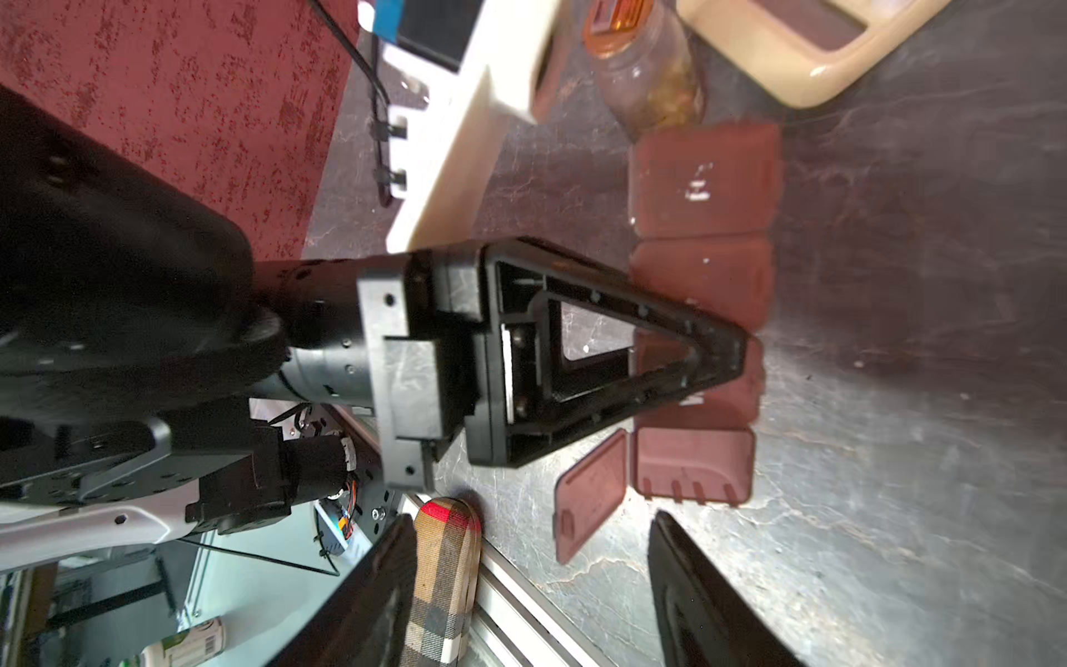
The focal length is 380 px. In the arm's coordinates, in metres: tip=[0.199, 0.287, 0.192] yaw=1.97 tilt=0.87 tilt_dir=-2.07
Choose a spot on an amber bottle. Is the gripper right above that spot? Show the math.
Amber bottle: at (647, 74)
Going straight down, the gripper lands at: (561, 519)
Gap right in the picture ≈ 0.010 m
Gap up in the picture ≈ 0.192 m
Picture right, in the arm's axes = (cos(yaw), sin(yaw)) = (cos(1.97), sin(1.97)) = (-0.389, 0.921)
Picture up, in the arm's axes = (-sin(yaw), cos(yaw)) = (-0.921, -0.389)
Move = gap right × picture right + gap up × picture up = 0.010 × (-0.389, 0.921) + 0.192 × (-0.921, -0.389) = (-0.181, -0.065) m
Target = tip + move = (0.199, 0.287) + (-0.181, -0.065) = (0.018, 0.222) m
Length of the move = √((-0.181)² + (-0.065)²) = 0.192 m
Lined up (within 0.02 m)? 0.192 ≥ 0.02, so no
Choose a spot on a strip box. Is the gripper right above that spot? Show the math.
Strip box: at (700, 191)
Going straight down, the gripper lands at: (561, 519)
Gap right in the picture ≈ 0.042 m
Gap up in the picture ≈ 0.087 m
Picture right, in the arm's axes = (cos(yaw), sin(yaw)) = (cos(1.97), sin(1.97)) = (-0.389, 0.921)
Picture up, in the arm's axes = (-sin(yaw), cos(yaw)) = (-0.921, -0.389)
Move = gap right × picture right + gap up × picture up = 0.042 × (-0.389, 0.921) + 0.087 × (-0.921, -0.389) = (-0.096, 0.005) m
Target = tip + move = (0.199, 0.287) + (-0.096, 0.005) = (0.103, 0.292) m
Length of the move = √((-0.096)² + 0.005²) = 0.096 m
Lined up (within 0.02 m)? 0.096 ≥ 0.02, so no
